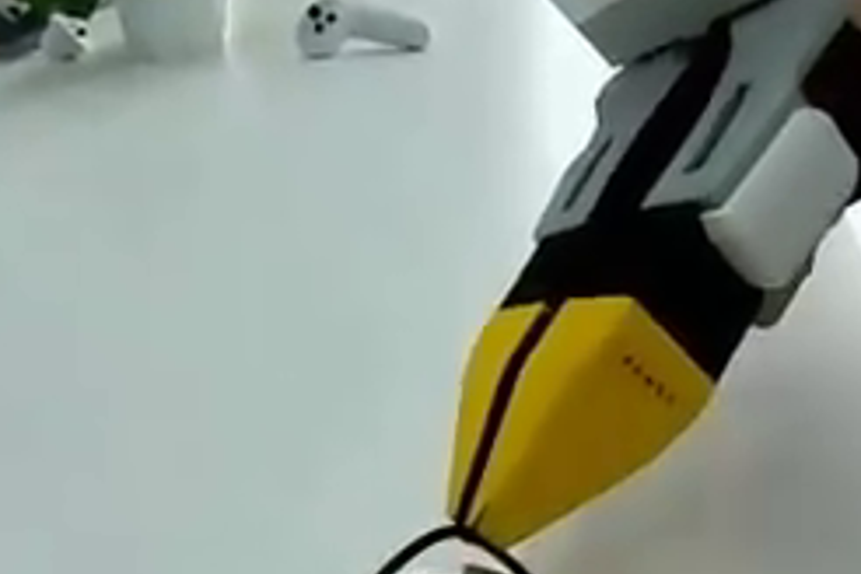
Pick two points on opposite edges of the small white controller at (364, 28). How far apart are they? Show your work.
True span ≈ 12.1 cm
Edge pixels: (299, 28), (425, 28)
Span in pixels = 425 - 299 = 126 px
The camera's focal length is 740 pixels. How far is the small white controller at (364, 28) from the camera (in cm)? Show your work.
Depth = focal length * true span / span in pixels = 740 * 12.1 / 126 = 71.1 cm
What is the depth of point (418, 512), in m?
0.17
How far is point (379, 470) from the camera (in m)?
0.19
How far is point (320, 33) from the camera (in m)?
0.66
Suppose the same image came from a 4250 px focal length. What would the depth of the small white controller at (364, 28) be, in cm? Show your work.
Depth = focal length * true span / span in pixels = 4250 * 12.1 / 126 = 408.1 cm
